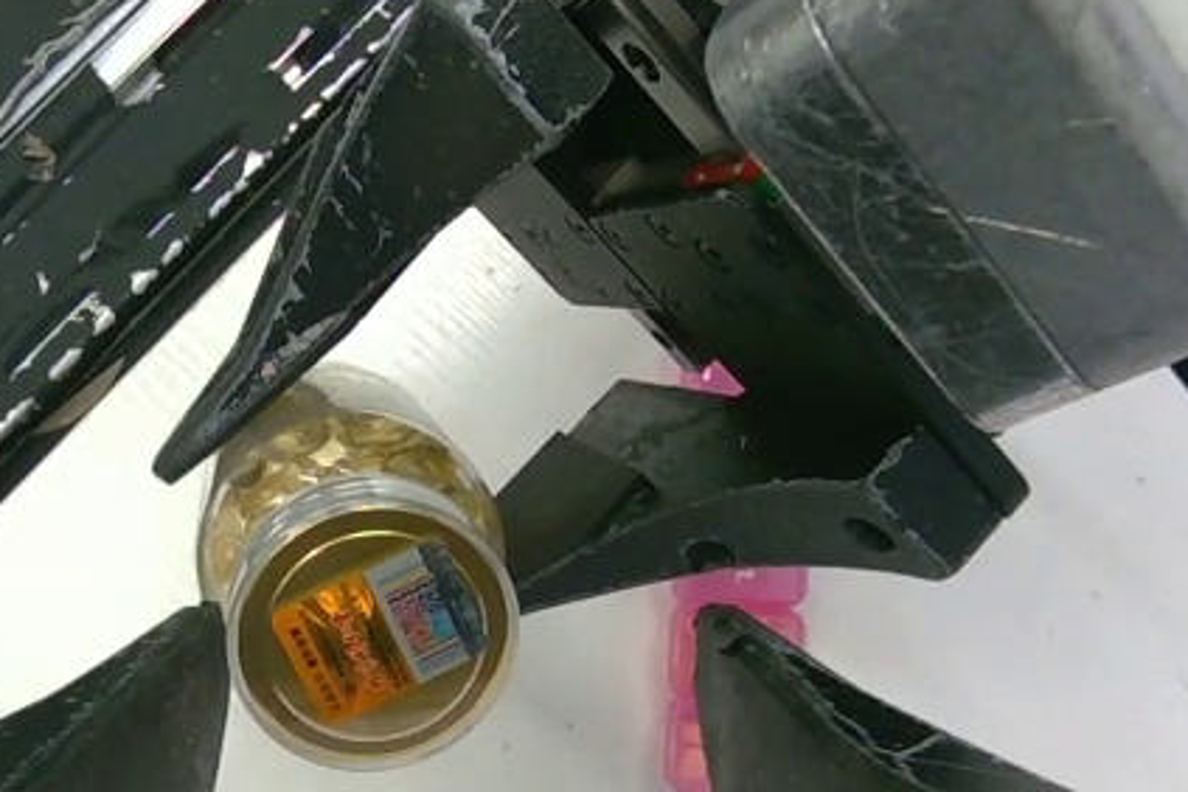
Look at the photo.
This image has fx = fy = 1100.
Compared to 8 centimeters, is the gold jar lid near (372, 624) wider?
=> nope
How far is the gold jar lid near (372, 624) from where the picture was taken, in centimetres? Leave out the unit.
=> 14.6
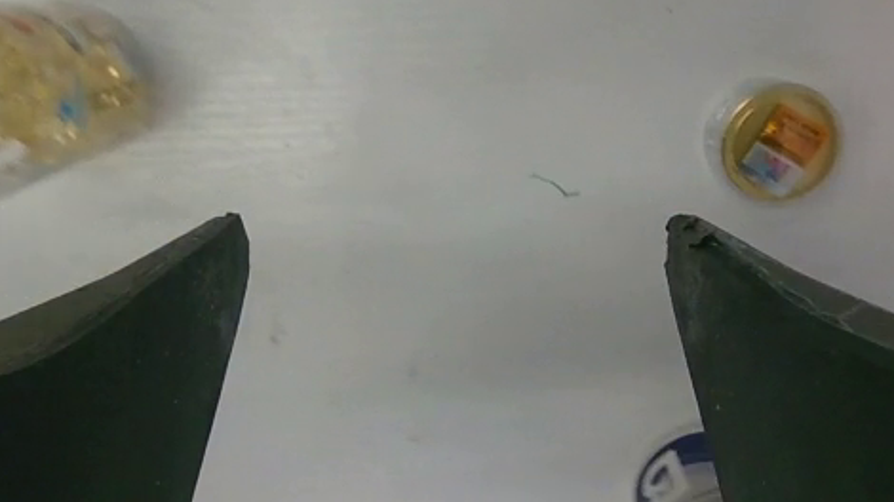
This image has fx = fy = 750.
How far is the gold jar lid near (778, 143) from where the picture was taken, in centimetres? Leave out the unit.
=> 22.8
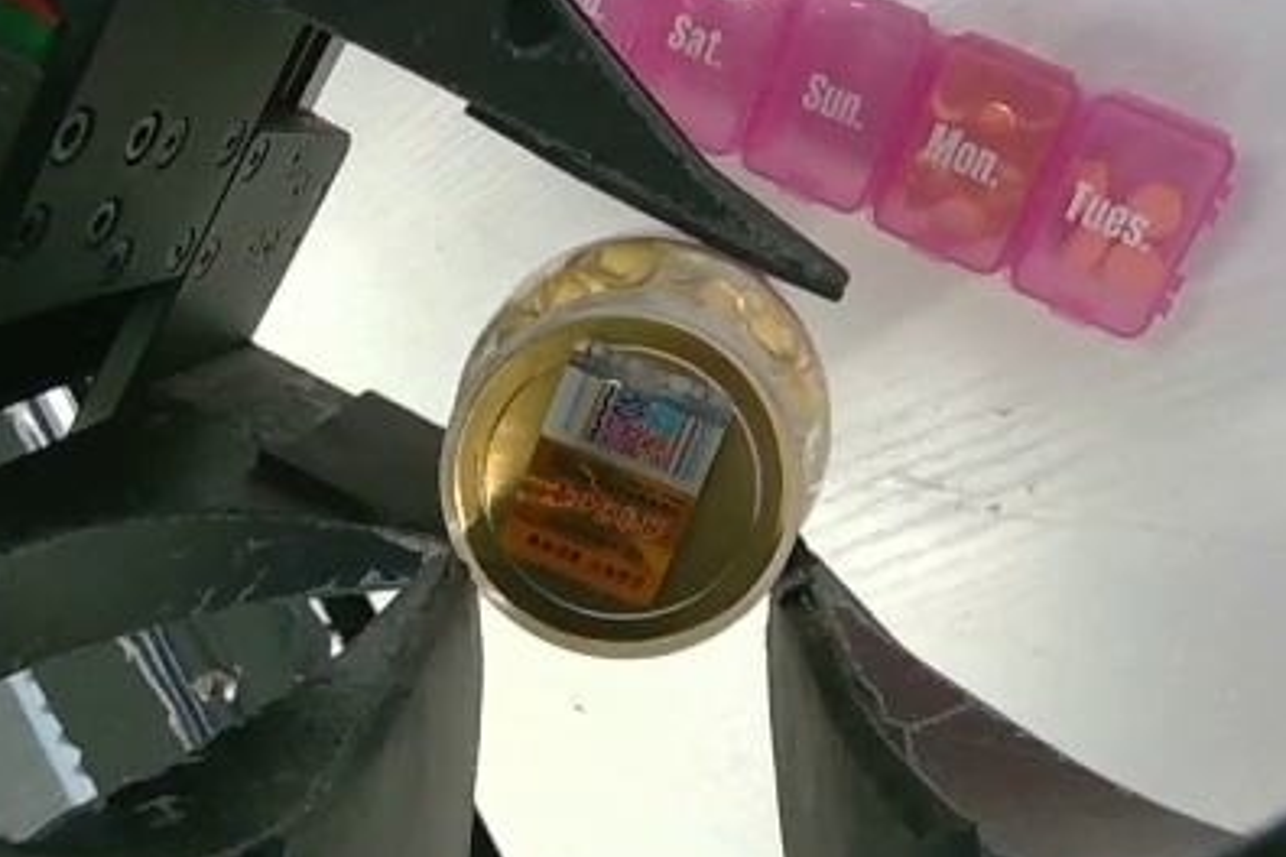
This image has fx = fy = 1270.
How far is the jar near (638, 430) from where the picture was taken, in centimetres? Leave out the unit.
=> 13.4
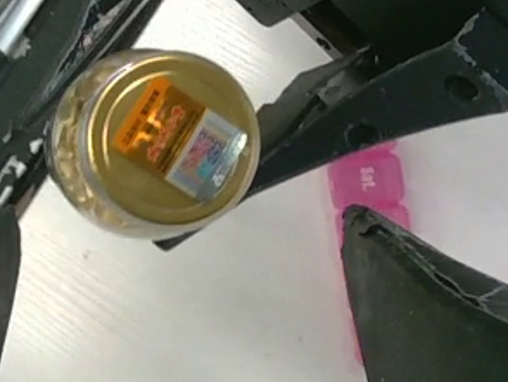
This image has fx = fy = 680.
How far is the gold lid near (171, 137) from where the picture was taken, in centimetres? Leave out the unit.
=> 14.3
